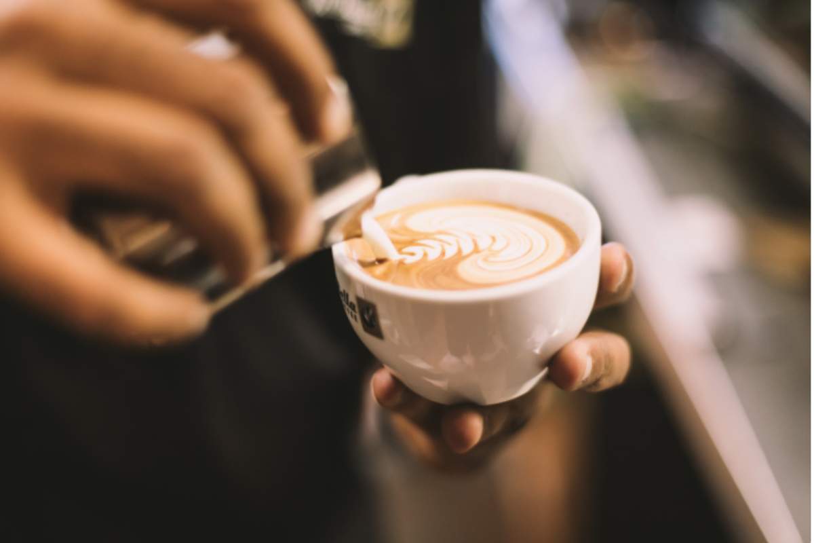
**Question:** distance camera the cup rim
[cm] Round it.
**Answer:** 30 cm.

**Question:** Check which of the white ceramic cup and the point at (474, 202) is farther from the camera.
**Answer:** The point at (474, 202).

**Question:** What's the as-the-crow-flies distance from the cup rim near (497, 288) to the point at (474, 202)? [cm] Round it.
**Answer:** 9 cm.

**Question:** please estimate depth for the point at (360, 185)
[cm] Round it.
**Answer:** 30 cm.

